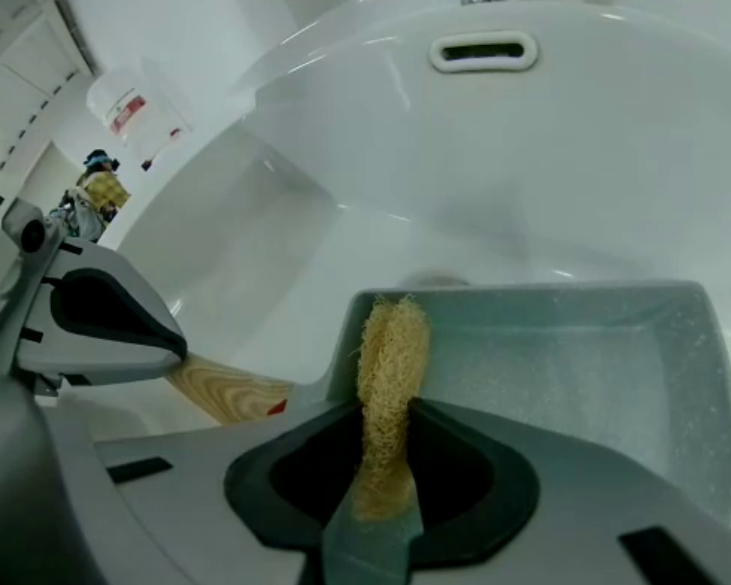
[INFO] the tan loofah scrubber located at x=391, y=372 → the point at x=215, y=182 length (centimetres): 29.5
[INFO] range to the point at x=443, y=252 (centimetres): 15.8
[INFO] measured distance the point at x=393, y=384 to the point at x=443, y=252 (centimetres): 10.4
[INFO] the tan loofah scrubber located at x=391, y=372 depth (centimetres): 9.7
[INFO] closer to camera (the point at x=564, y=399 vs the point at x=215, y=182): point at x=564, y=399
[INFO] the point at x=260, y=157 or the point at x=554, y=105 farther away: point at x=260, y=157
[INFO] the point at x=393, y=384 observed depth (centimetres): 9.6
